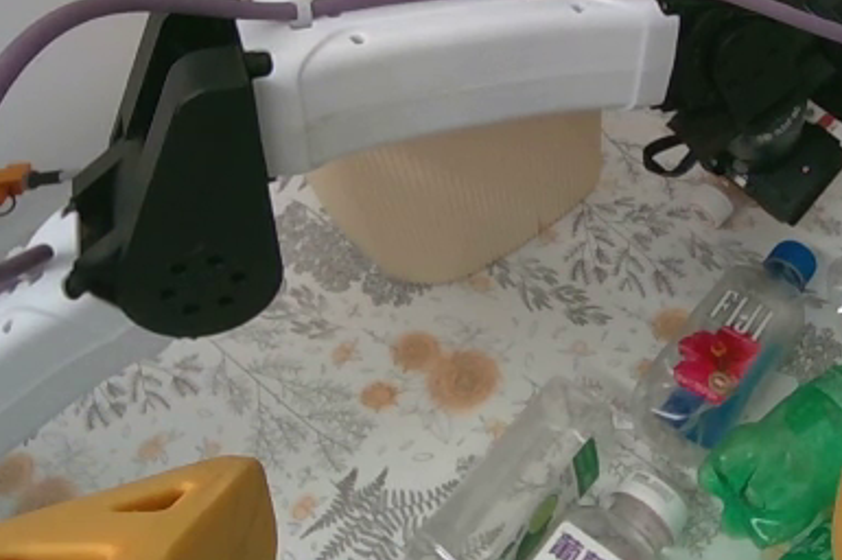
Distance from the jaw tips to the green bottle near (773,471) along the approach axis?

About 257 millimeters.

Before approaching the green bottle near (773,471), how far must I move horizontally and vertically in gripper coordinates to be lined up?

113 millimeters right / 250 millimeters down.

